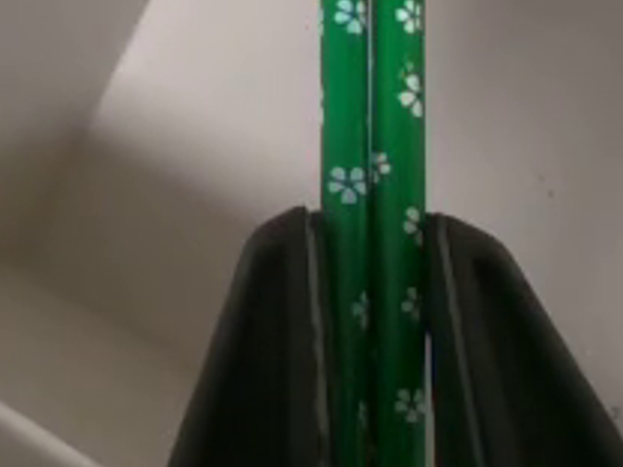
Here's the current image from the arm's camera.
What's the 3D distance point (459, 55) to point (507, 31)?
Roughly 16 millimeters in a straight line.
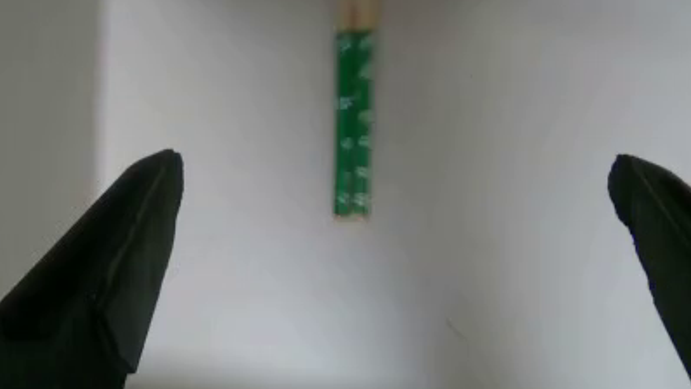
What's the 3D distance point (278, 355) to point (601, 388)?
Roughly 143 millimeters in a straight line.
